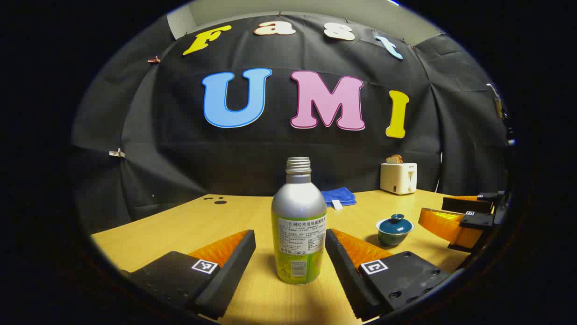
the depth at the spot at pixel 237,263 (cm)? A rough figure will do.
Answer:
Roughly 9 cm.
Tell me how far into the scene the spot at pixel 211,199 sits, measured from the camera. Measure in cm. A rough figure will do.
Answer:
Roughly 58 cm.
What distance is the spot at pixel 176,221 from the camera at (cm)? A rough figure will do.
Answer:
Roughly 31 cm.
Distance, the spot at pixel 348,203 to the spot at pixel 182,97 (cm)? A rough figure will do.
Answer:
Roughly 92 cm.
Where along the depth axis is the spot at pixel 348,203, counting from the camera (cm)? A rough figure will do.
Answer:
Roughly 49 cm.
